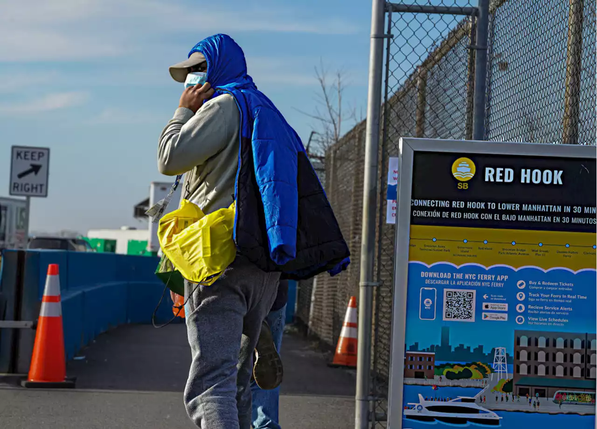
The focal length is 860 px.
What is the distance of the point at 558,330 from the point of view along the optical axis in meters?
4.15

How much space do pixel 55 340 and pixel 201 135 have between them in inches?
181

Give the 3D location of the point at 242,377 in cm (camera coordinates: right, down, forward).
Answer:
(-26, 74, 394)

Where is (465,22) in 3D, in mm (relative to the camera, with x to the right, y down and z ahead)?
(1106, -1267, 5719)

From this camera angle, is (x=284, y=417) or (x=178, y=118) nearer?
(x=178, y=118)

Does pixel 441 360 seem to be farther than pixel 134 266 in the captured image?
No

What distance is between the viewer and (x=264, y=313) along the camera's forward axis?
383 centimetres

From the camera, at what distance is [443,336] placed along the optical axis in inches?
165

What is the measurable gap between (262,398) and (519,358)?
1.41 metres

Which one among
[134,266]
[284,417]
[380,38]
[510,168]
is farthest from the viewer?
[134,266]

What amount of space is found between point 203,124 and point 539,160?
170 cm

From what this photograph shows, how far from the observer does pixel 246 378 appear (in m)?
3.95

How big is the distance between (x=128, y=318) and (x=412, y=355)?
1100 centimetres

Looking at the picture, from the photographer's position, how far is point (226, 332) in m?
3.55

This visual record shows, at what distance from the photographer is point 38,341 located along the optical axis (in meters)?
7.59

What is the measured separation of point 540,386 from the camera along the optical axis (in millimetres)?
4121

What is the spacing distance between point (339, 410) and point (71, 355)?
11.9ft

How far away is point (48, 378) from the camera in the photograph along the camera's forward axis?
7520mm

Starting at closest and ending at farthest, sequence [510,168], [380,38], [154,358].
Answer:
[510,168]
[380,38]
[154,358]

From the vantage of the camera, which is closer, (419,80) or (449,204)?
(449,204)

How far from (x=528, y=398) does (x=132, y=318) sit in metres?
11.4

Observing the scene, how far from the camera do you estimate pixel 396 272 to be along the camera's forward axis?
4.20 meters

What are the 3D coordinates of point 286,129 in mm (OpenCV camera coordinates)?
(-52, -375, 3812)
